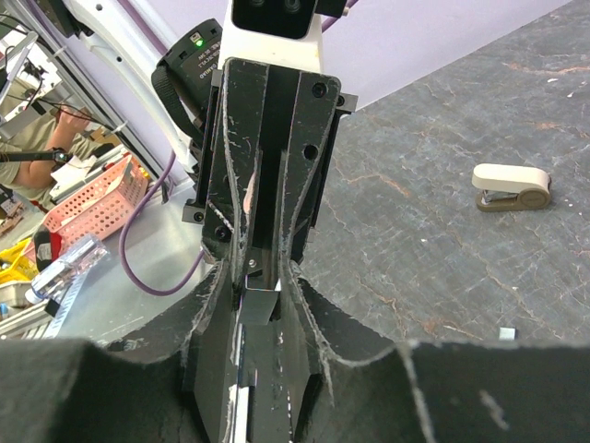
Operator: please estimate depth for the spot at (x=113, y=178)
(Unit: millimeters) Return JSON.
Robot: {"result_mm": 966}
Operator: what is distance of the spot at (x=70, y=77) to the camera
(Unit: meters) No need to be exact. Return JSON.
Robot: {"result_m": 0.74}
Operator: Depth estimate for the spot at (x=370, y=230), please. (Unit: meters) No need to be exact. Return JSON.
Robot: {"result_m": 0.49}
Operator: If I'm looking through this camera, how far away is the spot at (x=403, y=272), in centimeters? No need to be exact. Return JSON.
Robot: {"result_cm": 42}
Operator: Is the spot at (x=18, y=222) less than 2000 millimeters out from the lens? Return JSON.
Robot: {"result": false}
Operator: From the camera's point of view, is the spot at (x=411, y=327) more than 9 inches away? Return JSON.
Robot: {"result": true}
